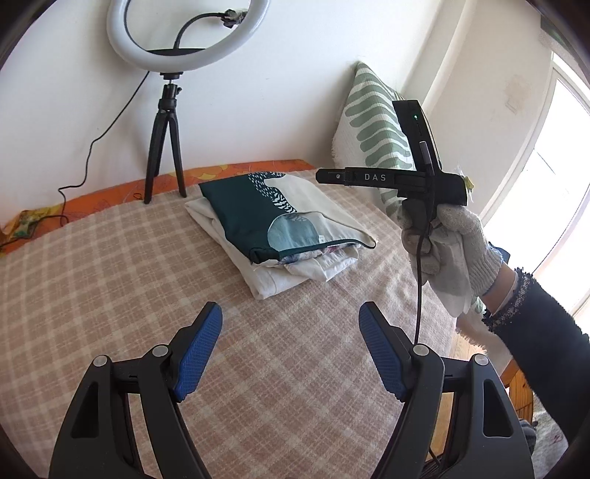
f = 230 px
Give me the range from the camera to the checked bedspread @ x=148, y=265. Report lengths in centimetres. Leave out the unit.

23.3

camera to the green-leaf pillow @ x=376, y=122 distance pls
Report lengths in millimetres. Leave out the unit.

552

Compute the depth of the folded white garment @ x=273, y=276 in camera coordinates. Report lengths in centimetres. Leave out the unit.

25.9

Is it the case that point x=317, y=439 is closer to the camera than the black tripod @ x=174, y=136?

Yes

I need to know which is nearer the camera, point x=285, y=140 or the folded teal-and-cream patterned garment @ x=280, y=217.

folded teal-and-cream patterned garment @ x=280, y=217

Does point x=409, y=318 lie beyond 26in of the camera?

No

